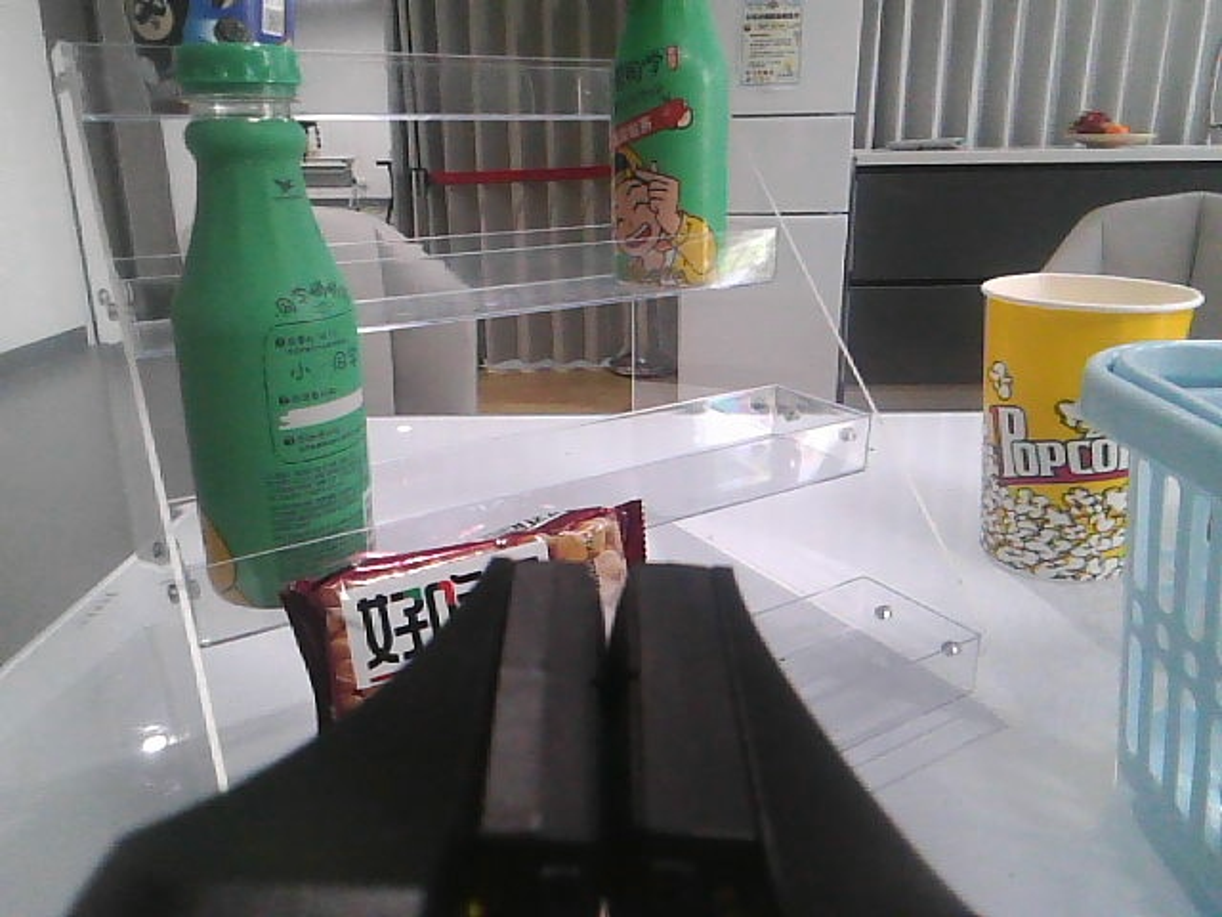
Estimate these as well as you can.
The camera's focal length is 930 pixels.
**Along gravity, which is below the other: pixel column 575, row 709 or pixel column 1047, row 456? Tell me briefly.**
Pixel column 1047, row 456 is lower.

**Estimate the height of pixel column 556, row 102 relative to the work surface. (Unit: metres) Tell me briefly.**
Its height is 0.291 m.

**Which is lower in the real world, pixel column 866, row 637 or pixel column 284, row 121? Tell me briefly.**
It's pixel column 866, row 637.

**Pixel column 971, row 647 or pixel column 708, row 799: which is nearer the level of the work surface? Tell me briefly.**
Pixel column 971, row 647 is lower.

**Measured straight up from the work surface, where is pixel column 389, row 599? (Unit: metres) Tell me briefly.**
It's 0.120 m up.

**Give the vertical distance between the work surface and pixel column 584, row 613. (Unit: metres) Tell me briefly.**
Its height is 0.224 m.

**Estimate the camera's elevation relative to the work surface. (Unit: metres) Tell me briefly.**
It's 0.276 m up.

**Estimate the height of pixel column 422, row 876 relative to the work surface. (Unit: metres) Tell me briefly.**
It's 0.229 m up.

